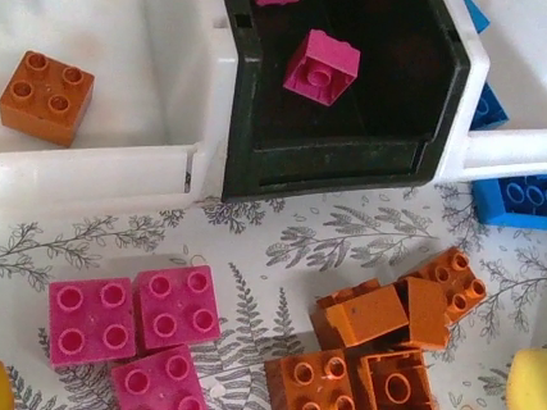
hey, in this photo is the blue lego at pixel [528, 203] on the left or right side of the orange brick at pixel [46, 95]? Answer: right
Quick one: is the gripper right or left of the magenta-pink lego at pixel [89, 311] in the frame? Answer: right
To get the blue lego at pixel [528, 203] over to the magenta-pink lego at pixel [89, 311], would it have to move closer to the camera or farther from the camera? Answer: closer
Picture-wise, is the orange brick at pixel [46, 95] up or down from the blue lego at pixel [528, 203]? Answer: up
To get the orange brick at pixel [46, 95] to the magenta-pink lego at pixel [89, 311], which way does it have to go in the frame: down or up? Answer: down
